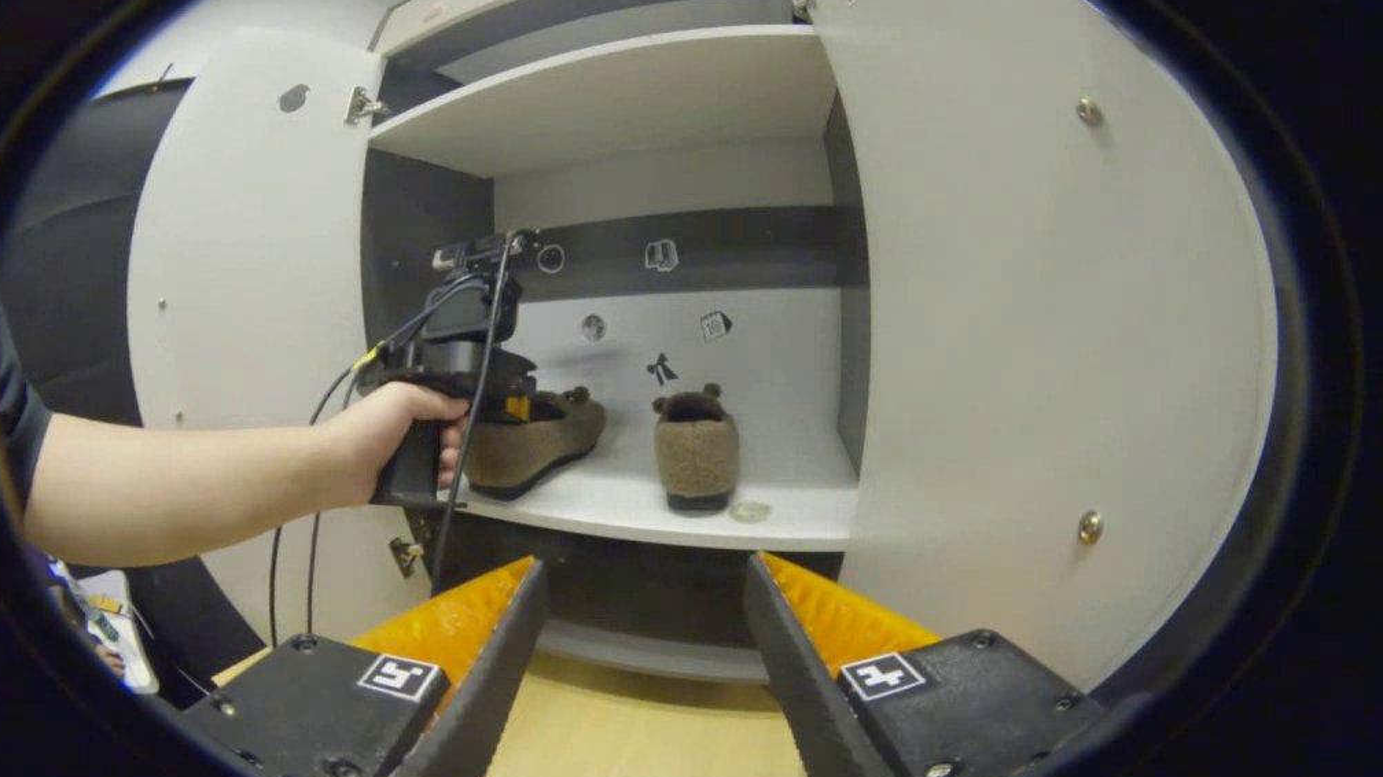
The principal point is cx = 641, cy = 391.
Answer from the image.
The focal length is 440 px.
xyz of the shoe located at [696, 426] relative to the camera, in m, axes x right, y down, z forward.
=> 0.042, 0.032, 0.351
Relative to the camera, where is the black handle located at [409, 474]? Axes are x right, y down, z forward; units are m.
=> -0.168, 0.067, 0.277
